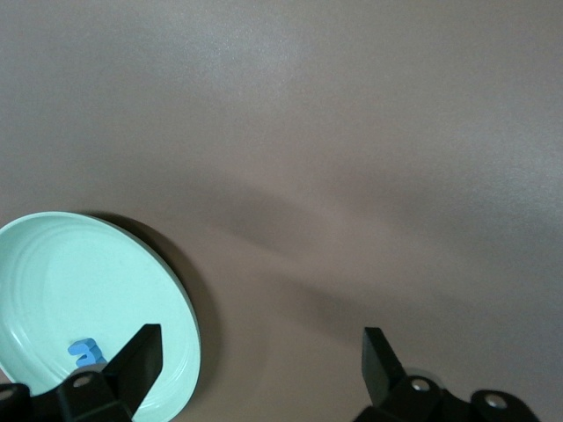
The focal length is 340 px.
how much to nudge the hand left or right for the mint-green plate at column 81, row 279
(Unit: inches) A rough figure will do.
left by 6 inches
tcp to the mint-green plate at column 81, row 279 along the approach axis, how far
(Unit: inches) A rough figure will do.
roughly 5 inches
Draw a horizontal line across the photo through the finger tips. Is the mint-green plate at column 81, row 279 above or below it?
above
